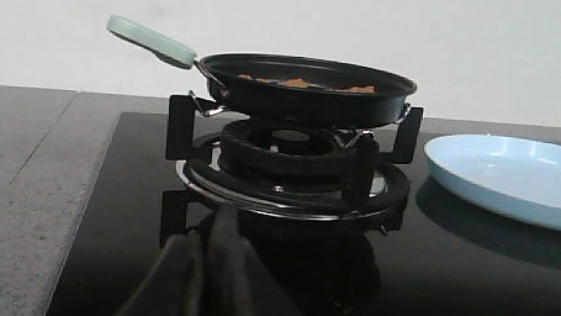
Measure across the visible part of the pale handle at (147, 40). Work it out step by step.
Real size ≈ 6.3 cm
Opposite edges: (109, 21), (194, 63)
Size in the image = √((194 − 109)² + (63 − 21)²) = 95 px
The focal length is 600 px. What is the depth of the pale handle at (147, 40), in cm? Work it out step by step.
Distance = focal length × real size / size in the image = 600 × 6.3 / 95 = 39.8 cm
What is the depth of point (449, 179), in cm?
46.2
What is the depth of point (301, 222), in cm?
40.3
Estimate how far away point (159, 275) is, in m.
0.102
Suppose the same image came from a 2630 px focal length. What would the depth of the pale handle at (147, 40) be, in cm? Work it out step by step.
Distance = focal length × real size / size in the image = 2630 × 6.3 / 95 = 174.4 cm
